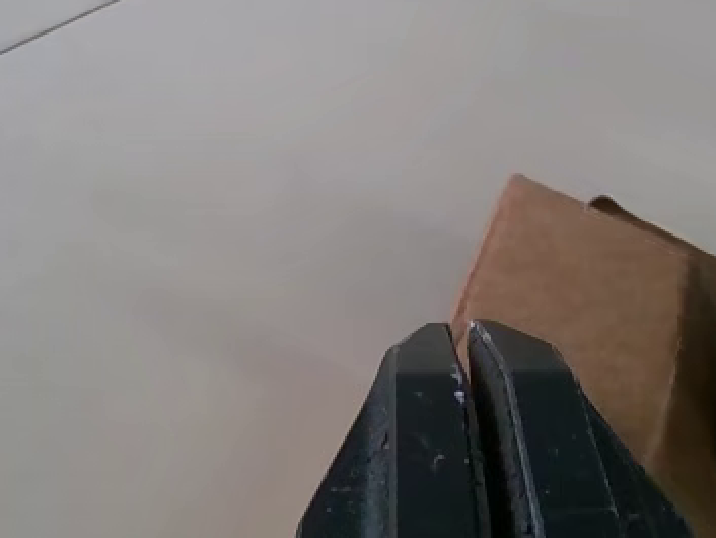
Looking through the camera, the surface at [236, 311] is about 0.185m away.
Seen from the camera, the surface at [201, 390] lies at a depth of 0.166m.
Of the surface at [648, 250] and the surface at [404, 461], the more distant from the viewpoint is the surface at [648, 250].
